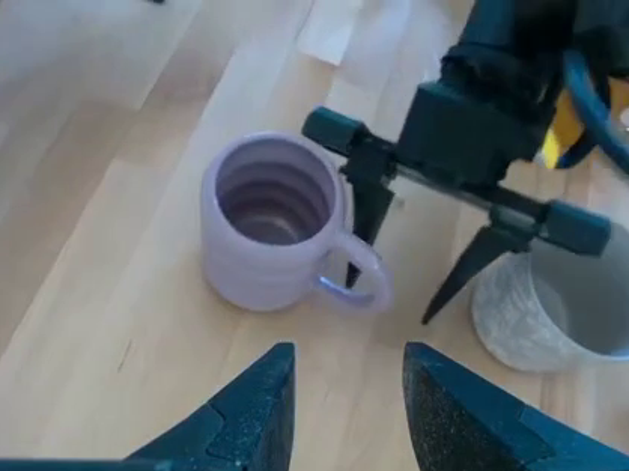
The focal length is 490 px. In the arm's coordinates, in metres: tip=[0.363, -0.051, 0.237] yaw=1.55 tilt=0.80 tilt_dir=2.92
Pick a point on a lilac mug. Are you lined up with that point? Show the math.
Lilac mug: at (273, 190)
Going straight down, the gripper lands at: (246, 451)
Offset right in the image ≈ 0.005 m
Offset up in the image ≈ 0.165 m
Image right, in the arm's axes = (cos(yaw), sin(yaw)) = (cos(1.55), sin(1.55)) = (0.021, 1.000)
Image up, in the arm's axes = (-sin(yaw), cos(yaw)) = (-1.000, 0.021)
Move = offset right × image right + offset up × image up = 0.005 × (0.021, 1.000) + 0.165 × (-1.000, 0.021) = (-0.165, 0.008) m
Target = tip + move = (0.363, -0.051) + (-0.165, 0.008) = (0.198, -0.043) m
Length of the move = √((-0.165)² + 0.008²) = 0.165 m
Lined up (within 0.02 m)? 0.165 ≥ 0.02, so no
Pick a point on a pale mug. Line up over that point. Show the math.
Pale mug: at (574, 310)
Going straight down, the gripper lands at: (246, 451)
Offset right in the image ≈ 0.258 m
Offset up in the image ≈ 0.109 m
Image right, in the arm's axes = (cos(yaw), sin(yaw)) = (cos(1.55), sin(1.55)) = (0.021, 1.000)
Image up, in the arm's axes = (-sin(yaw), cos(yaw)) = (-1.000, 0.021)
Move = offset right × image right + offset up × image up = 0.258 × (0.021, 1.000) + 0.109 × (-1.000, 0.021) = (-0.104, 0.260) m
Target = tip + move = (0.363, -0.051) + (-0.104, 0.260) = (0.259, 0.209) m
Length of the move = √((-0.104)² + 0.260²) = 0.280 m
Lined up already (within 0.02 m)? 0.280 ≥ 0.02, so no
